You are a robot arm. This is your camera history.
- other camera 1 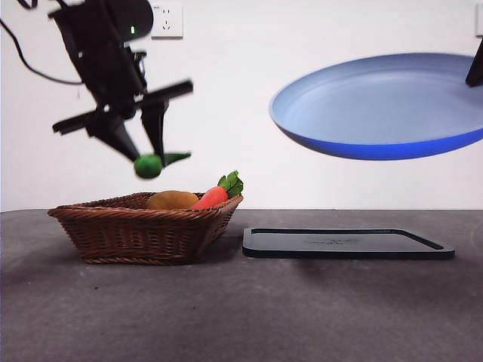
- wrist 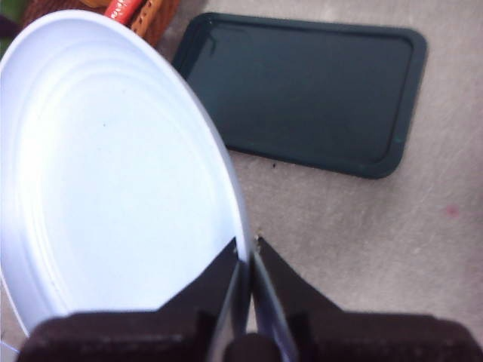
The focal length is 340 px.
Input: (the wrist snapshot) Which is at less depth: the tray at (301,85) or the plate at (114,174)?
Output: the plate
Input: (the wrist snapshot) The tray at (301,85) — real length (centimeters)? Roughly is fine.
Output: approximately 28 centimeters
